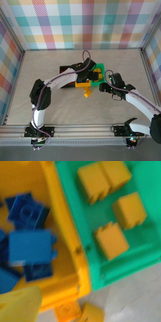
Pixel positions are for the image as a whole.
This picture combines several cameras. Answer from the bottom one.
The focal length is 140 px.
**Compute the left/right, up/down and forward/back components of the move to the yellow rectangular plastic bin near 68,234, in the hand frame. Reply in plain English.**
The yellow rectangular plastic bin near 68,234 is 3.1cm left, 1.7cm up and 5.3cm forward.

